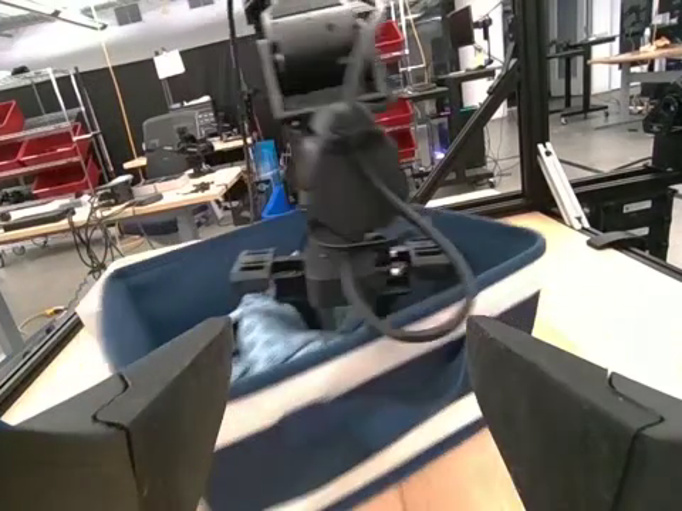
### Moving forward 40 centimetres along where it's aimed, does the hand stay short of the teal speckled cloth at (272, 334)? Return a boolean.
false

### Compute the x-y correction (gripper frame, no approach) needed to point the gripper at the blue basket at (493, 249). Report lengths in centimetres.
right: 12.0 centimetres; down: 5.0 centimetres

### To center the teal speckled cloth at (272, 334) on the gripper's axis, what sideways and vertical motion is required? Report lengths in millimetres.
left: 36 millimetres; down: 94 millimetres

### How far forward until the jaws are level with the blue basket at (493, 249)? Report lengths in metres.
0.216 metres

